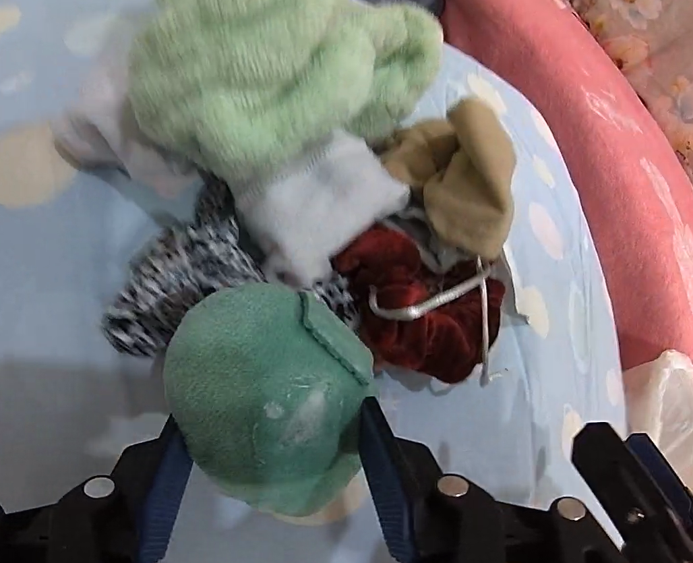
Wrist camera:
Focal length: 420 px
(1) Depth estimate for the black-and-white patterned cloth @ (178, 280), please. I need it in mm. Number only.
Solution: 129
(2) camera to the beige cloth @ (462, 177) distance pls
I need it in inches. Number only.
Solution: 5.8
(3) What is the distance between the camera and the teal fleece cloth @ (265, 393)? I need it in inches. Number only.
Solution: 3.9
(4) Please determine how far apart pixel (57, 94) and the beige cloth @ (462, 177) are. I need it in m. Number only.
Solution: 0.193
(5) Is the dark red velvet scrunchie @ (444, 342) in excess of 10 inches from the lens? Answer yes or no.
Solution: No
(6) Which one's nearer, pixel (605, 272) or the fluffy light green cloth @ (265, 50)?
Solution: fluffy light green cloth @ (265, 50)
